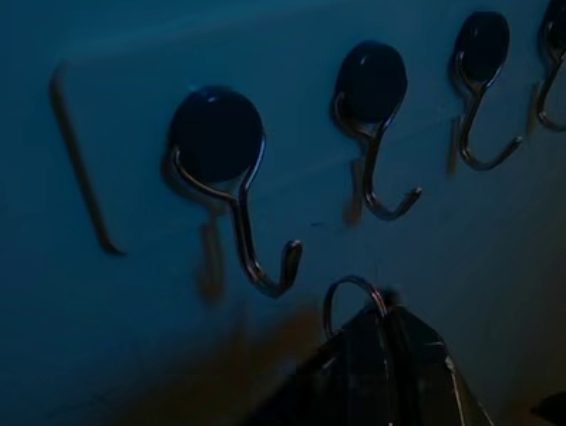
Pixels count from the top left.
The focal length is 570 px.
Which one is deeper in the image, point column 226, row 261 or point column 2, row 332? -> Point column 226, row 261.
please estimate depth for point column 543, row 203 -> Approx. 22.7 cm.
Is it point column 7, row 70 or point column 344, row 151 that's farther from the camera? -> Point column 344, row 151.
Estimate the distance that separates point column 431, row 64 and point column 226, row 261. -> Approx. 7.5 cm.
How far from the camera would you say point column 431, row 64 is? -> Approx. 15.3 cm.
